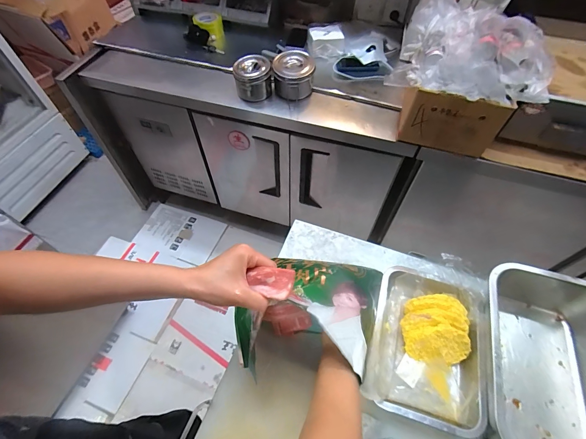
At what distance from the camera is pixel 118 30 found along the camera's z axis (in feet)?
3.705

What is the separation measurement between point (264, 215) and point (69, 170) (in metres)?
1.123

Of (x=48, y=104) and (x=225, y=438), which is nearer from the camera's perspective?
(x=225, y=438)

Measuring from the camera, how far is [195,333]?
50.31 inches

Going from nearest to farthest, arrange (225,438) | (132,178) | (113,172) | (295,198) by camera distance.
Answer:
(225,438), (295,198), (132,178), (113,172)

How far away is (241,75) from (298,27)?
0.451 metres

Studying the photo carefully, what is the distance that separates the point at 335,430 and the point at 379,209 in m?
1.008

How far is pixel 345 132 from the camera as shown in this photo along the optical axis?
904 mm

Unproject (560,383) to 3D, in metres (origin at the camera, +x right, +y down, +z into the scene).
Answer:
(0.461, 0.282, 0.514)

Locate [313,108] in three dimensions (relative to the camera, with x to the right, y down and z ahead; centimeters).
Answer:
(6.5, -35.6, 95.1)

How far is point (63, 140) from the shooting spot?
1566mm

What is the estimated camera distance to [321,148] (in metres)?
1.001

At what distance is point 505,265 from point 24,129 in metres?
1.971

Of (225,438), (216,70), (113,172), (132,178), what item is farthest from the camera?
(113,172)

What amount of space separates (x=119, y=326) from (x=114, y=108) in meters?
0.902

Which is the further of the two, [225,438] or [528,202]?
[528,202]

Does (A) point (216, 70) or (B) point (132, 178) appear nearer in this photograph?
(A) point (216, 70)

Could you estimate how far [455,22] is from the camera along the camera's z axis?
30.14 inches

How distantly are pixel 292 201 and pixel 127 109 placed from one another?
2.412ft

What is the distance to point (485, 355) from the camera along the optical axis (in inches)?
19.81

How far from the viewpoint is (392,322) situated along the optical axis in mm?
565

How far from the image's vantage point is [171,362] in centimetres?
121.6

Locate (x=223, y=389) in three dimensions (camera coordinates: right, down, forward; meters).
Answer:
(-0.116, 0.284, 0.499)
